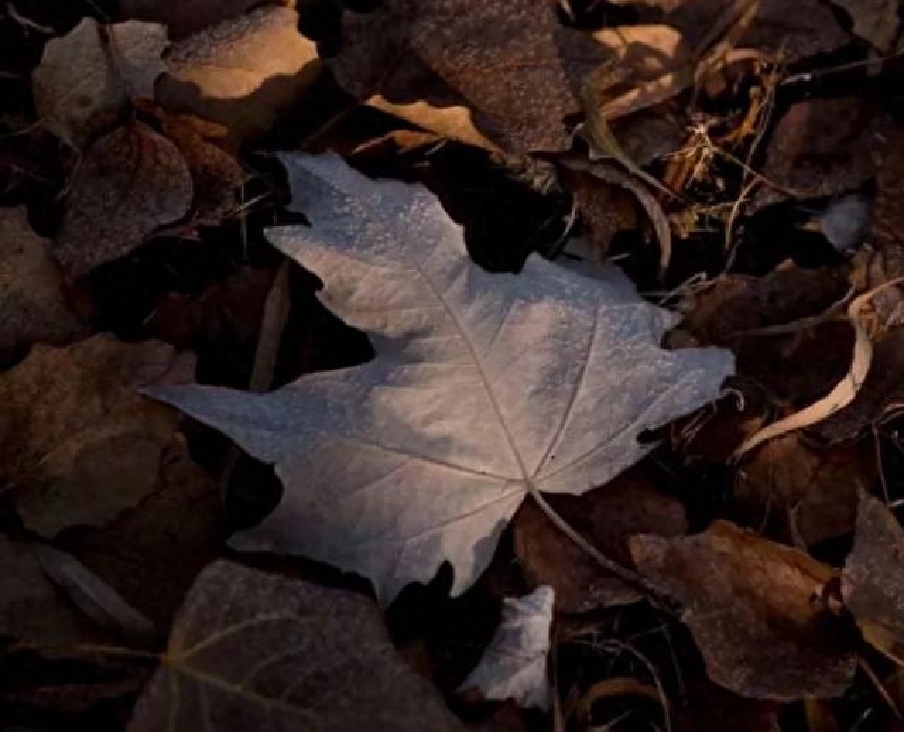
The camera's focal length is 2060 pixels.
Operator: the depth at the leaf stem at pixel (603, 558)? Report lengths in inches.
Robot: About 16.3 in
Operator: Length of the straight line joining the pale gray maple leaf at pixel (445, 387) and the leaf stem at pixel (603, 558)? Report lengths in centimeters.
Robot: About 4.7 cm
